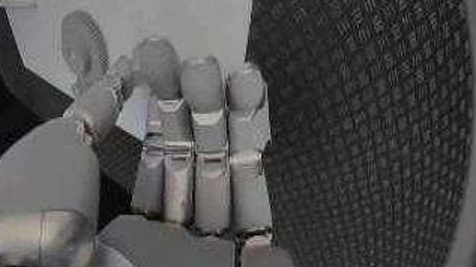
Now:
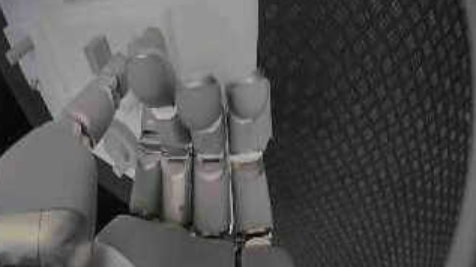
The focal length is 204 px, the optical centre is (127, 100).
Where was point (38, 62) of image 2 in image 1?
out of view
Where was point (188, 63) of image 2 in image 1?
out of view
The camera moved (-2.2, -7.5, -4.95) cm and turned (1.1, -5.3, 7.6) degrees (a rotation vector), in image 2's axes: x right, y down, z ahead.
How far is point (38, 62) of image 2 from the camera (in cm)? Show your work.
Same point in image 1: out of view, so can't triangulate
Estimated depth: about 27.5 cm
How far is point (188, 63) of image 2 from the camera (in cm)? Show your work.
Same point in image 1: out of view, so can't triangulate
Estimated depth: about 13.2 cm
